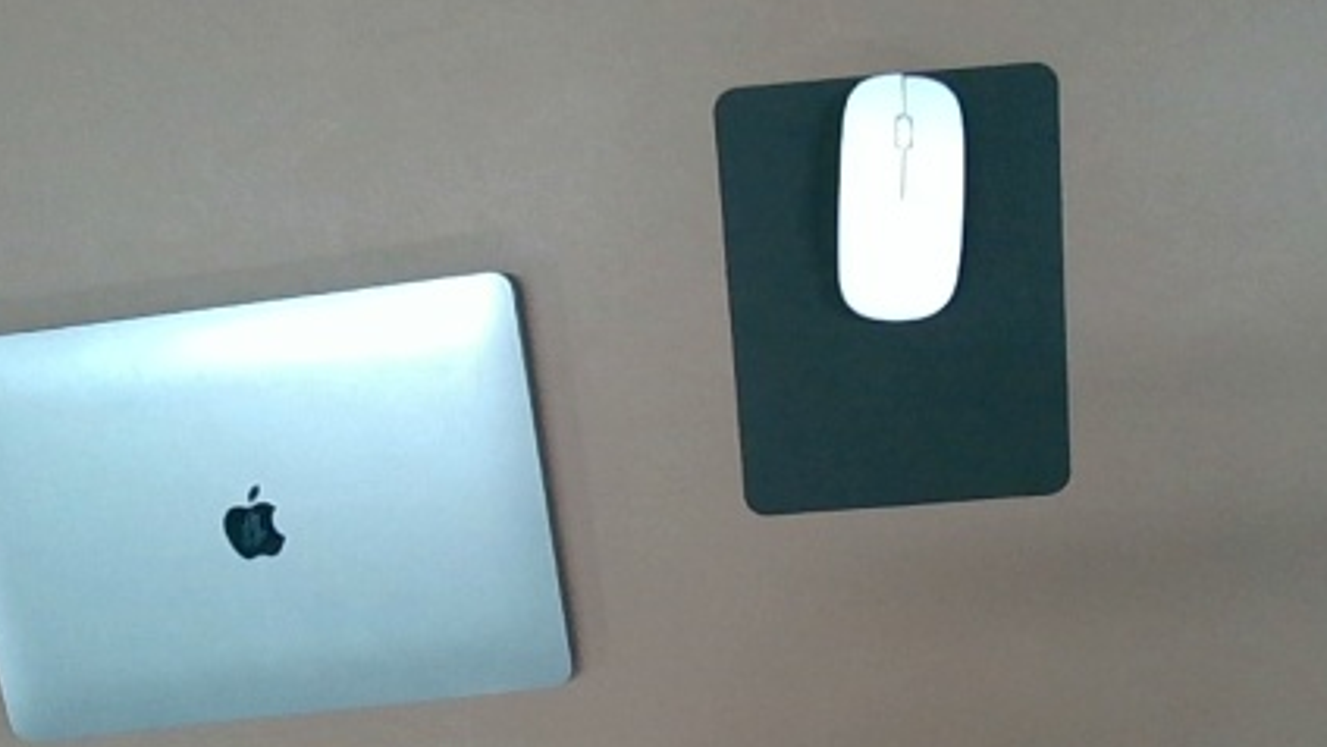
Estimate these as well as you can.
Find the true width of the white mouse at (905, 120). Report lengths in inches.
2.3
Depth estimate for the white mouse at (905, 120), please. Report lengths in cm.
55.9
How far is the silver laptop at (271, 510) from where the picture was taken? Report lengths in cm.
61.9
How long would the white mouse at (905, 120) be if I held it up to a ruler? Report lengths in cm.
11.4
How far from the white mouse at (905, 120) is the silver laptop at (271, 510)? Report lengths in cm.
36.8
